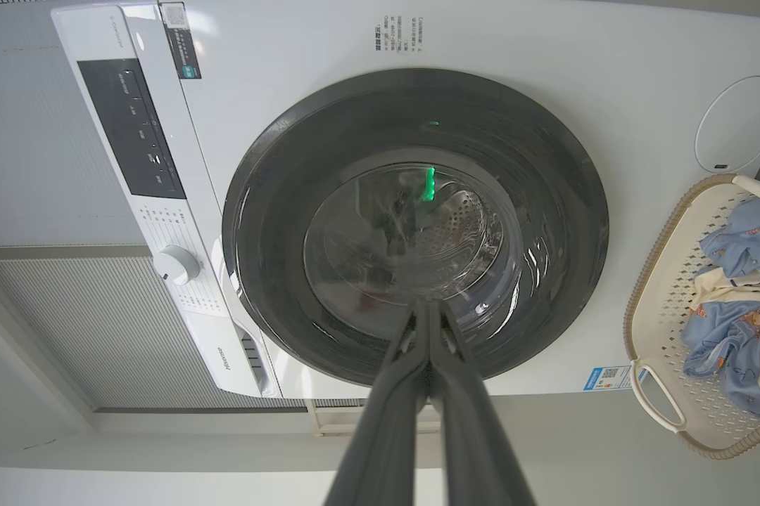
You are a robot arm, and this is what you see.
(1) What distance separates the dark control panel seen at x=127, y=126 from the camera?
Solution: Roughly 14.1 inches.
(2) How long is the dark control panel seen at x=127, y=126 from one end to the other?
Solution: 5.8 inches, roughly.
